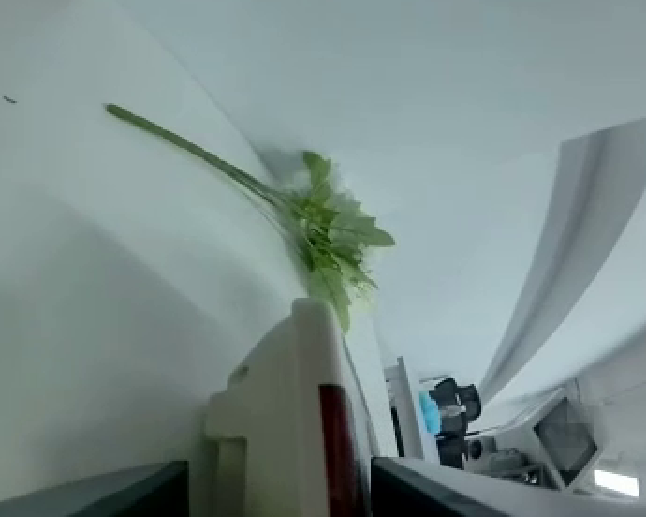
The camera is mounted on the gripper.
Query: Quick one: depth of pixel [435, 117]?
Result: About 31.1 centimeters from the camera.
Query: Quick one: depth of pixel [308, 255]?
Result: About 28.8 centimeters from the camera.
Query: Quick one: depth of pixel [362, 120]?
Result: About 30.4 centimeters from the camera.
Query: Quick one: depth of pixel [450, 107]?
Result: About 30.4 centimeters from the camera.
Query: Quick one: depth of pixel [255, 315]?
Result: About 16.9 centimeters from the camera.
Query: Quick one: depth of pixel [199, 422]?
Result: About 9.4 centimeters from the camera.
